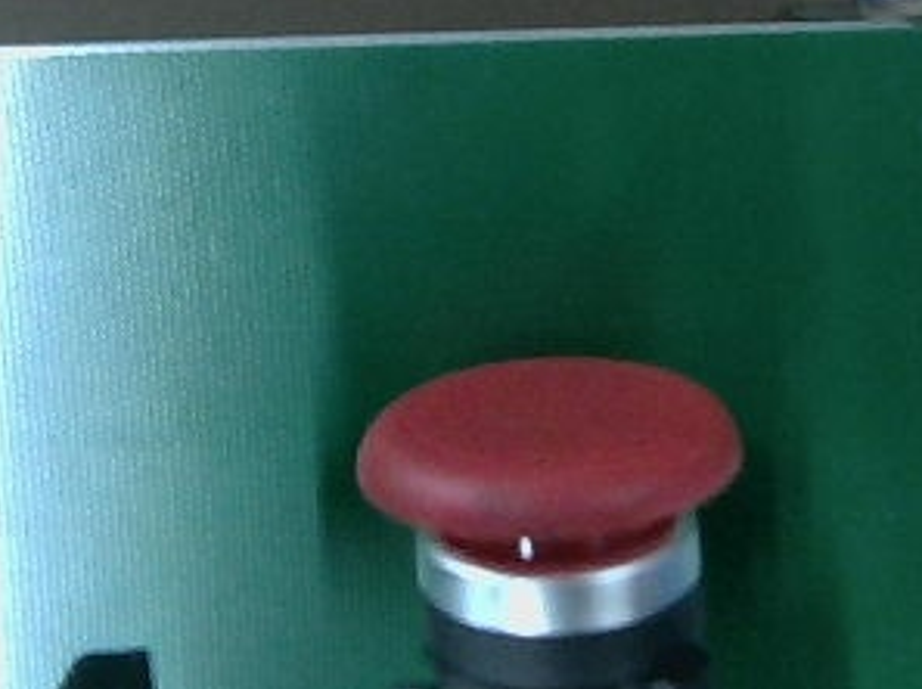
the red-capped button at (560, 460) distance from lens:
5.9 inches
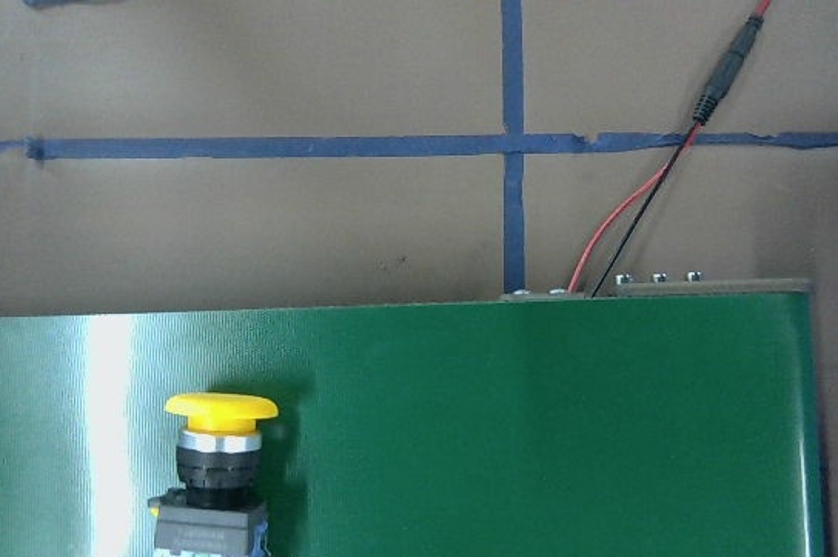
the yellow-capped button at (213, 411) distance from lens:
10.5 inches
